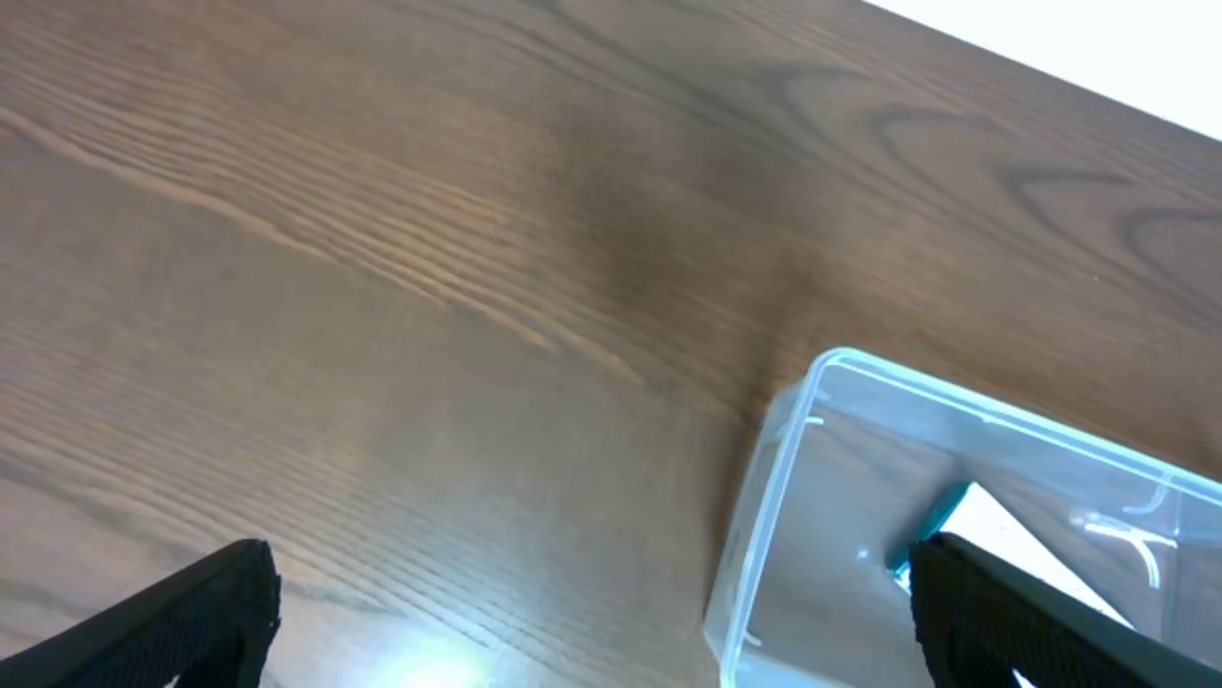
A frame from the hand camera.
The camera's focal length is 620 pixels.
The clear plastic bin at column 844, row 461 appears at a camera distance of 40.3 centimetres.
